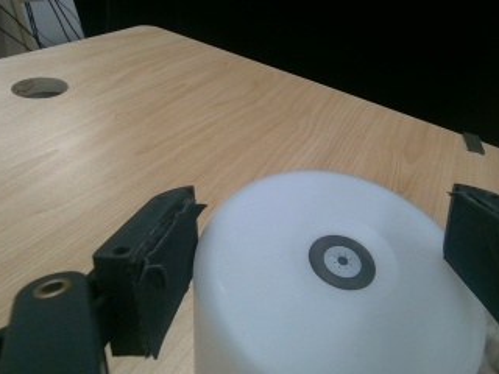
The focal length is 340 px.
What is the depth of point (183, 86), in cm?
41.1
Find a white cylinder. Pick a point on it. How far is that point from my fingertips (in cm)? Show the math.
Where the fingertips would meet: pixel (314, 209), depth ≈ 11.4 cm
White cylinder: pixel (332, 293), depth ≈ 8.1 cm
Forward = object depth − fingertip depth = 8.1 − 11.4 = -3.3 cm
Right of the fingertips ≈ 0.2 cm
Down from the fingertips ≈ 1.8 cm
Distance = √(forward² + right² + down²) = √((-3.3)² + 0.2² + 1.8²) = 3.8 cm
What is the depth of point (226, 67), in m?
0.476
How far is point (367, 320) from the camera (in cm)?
7.7
